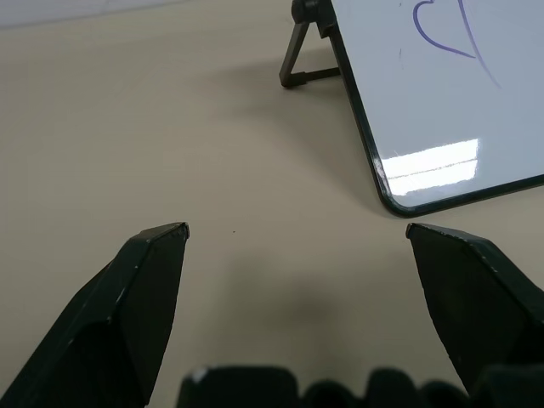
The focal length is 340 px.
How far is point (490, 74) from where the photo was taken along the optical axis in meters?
0.170

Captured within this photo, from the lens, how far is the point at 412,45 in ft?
0.569

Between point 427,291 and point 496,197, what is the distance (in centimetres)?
10.1

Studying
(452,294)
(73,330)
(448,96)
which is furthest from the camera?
(448,96)

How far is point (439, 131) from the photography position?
0.163m

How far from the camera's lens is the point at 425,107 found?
16.6 cm

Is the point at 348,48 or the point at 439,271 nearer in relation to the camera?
the point at 439,271

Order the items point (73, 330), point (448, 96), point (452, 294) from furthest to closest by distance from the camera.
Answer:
1. point (448, 96)
2. point (452, 294)
3. point (73, 330)

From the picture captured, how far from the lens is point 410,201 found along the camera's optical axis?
154 millimetres

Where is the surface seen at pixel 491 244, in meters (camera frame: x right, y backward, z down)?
(0.048, -0.073, 0.008)

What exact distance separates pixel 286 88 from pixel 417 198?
112mm

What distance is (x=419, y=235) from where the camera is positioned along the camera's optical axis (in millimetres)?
96

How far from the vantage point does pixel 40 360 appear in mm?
54

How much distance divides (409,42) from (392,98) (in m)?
0.035

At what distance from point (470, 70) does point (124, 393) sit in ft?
0.656

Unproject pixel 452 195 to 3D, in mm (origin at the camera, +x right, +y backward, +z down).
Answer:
(84, -155, -5)

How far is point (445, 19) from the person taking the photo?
0.578 ft

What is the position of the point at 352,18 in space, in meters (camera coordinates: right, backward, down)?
(0.042, -0.176, -0.100)

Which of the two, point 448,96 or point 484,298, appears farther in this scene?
point 448,96

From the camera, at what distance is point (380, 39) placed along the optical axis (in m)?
0.174

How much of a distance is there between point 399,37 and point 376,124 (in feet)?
0.172

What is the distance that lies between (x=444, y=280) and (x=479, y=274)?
13 millimetres
